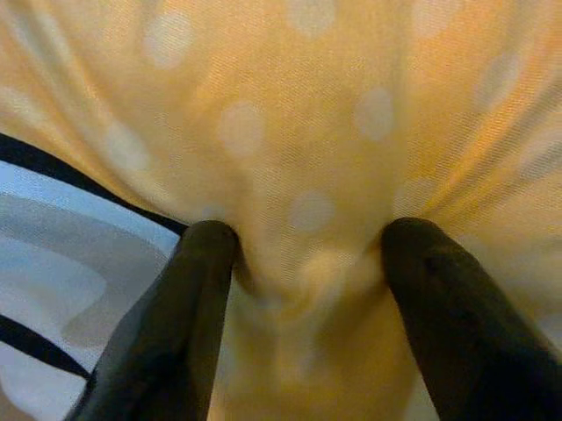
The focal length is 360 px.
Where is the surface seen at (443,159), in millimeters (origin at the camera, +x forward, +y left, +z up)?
(87, -41, 12)

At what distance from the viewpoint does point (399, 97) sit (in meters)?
0.080

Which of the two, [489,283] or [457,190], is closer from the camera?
[489,283]

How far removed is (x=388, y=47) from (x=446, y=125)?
24 mm

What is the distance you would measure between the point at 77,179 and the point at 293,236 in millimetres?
60

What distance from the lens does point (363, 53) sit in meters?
0.075

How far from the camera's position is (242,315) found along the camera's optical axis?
102 millimetres

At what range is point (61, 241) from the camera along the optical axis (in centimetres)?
10.2

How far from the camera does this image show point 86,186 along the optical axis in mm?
97

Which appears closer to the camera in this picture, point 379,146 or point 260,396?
point 379,146

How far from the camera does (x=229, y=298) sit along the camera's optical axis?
0.335 ft

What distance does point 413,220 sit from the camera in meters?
0.091

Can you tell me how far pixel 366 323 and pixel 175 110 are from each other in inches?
2.99

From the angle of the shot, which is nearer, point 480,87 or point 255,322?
point 480,87

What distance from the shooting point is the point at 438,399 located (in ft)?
0.234

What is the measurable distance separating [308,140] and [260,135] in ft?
0.036

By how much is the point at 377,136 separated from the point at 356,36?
22mm

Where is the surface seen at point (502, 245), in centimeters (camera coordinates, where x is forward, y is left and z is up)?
(9.4, -6.0, -1.0)

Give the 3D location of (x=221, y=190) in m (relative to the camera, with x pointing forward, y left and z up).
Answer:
(0.090, 0.014, 0.004)

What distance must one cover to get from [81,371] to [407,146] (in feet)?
0.415

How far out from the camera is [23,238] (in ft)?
0.336
